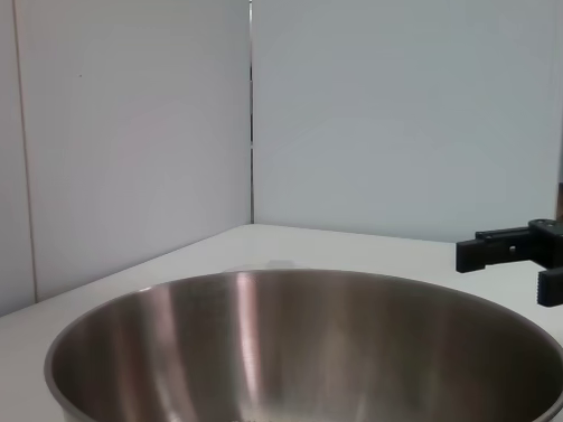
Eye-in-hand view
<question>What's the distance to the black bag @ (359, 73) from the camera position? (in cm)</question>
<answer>This photo doesn't show any black bag.</answer>
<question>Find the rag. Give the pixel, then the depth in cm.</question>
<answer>I don't see a rag.</answer>
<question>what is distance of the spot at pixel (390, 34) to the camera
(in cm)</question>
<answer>roughly 84.8 cm</answer>
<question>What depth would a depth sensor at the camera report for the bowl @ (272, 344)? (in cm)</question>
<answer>roughly 41.0 cm</answer>
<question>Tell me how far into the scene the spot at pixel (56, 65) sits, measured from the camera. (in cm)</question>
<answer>roughly 62.4 cm</answer>
